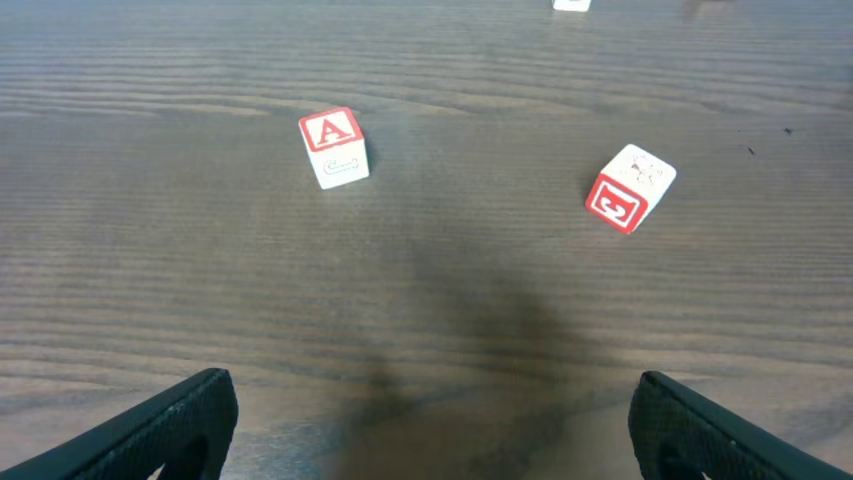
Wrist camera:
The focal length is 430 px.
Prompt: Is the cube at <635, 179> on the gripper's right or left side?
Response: The cube at <635, 179>? right.

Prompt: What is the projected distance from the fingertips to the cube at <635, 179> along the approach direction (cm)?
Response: Around 14.2 cm to go.

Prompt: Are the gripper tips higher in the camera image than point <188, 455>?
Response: Yes.

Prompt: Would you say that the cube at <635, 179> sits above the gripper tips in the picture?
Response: Yes.

